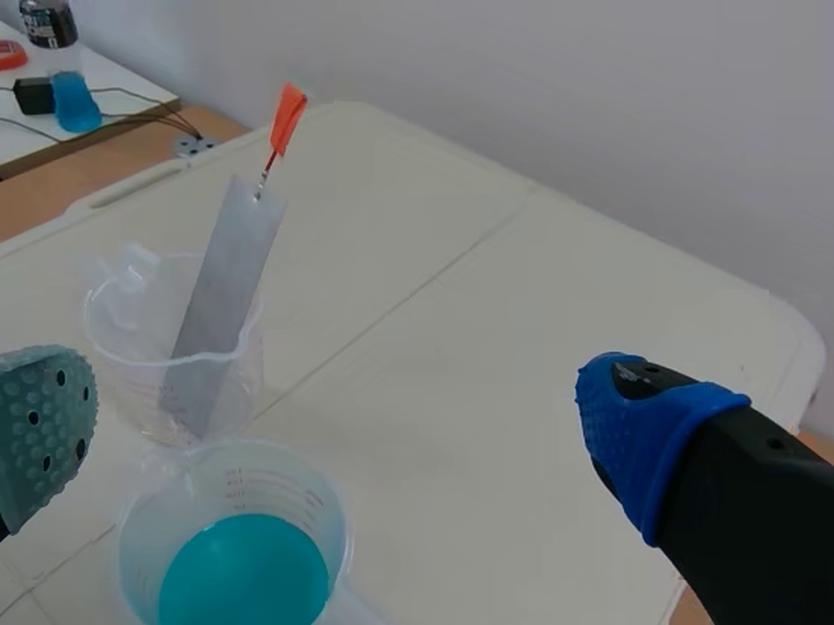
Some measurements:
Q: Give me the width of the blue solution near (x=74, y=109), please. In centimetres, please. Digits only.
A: 6.4
